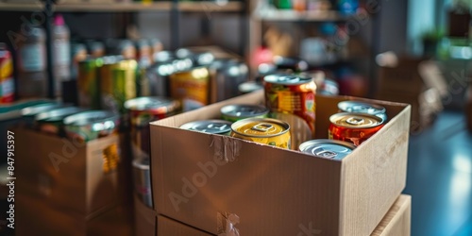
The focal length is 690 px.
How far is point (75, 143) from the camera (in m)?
0.91
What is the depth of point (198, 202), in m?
0.78
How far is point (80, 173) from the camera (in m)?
0.91
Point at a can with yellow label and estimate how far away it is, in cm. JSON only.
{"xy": [262, 131], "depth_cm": 77.5}
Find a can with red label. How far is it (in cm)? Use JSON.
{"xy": [292, 99], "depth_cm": 85.5}
